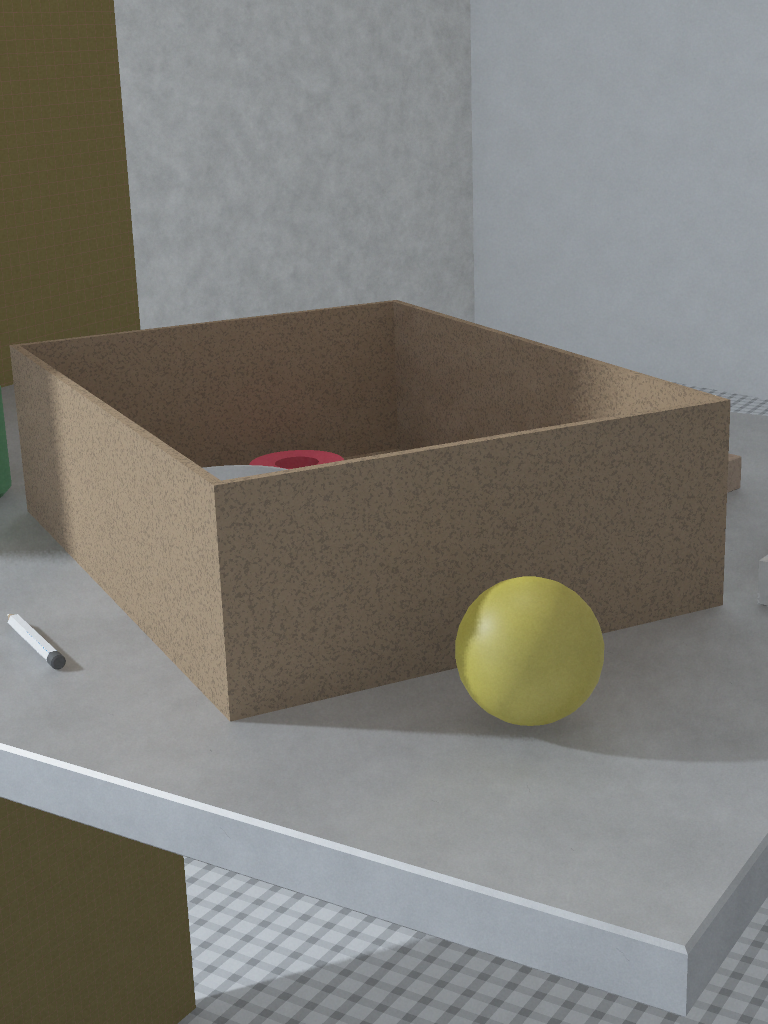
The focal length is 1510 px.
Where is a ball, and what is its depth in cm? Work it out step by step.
Pixel: (529, 651)
Edges: (477, 598), (582, 703)
Size in pixels = √((582 − 477)² + (703 − 598)²) = 148 px
True size ≈ 6.8 cm
Depth = focal length × true size ÷ size in pixels = 1510 × 6.8 ÷ 148 = 69.4 cm
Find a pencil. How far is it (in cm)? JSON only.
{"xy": [37, 642], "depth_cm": 82.2}
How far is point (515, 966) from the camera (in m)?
1.950
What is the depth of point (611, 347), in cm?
525.9
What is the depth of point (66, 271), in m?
1.523
